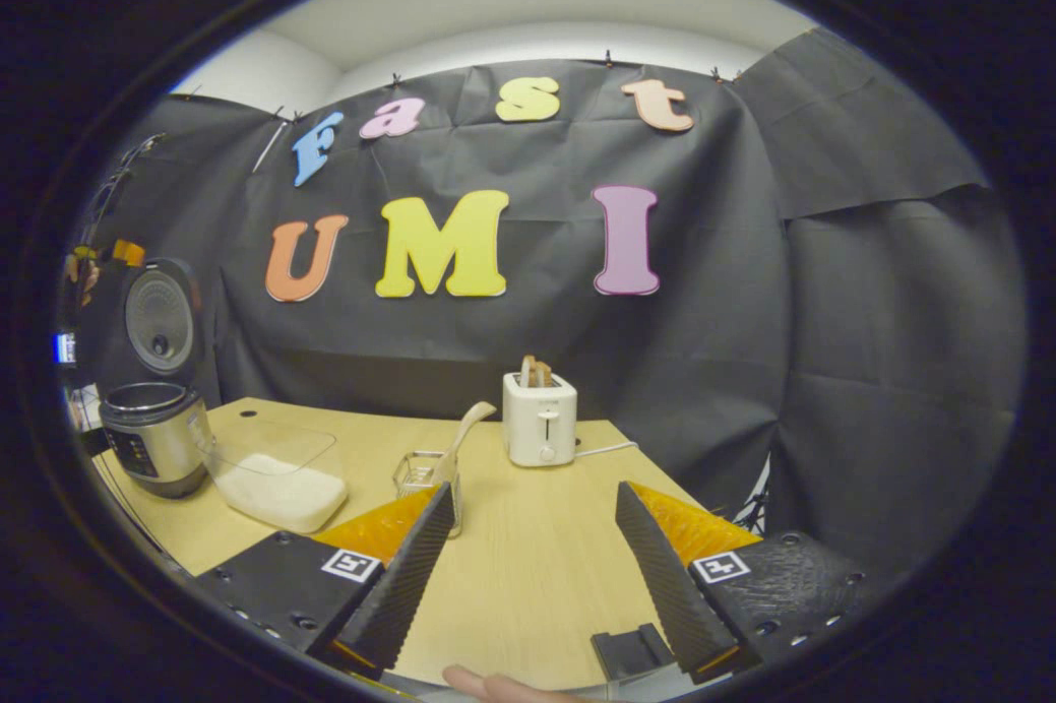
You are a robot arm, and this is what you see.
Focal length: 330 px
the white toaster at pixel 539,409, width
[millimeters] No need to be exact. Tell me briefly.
126mm

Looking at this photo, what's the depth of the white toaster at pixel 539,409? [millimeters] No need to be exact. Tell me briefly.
About 552mm from the camera.

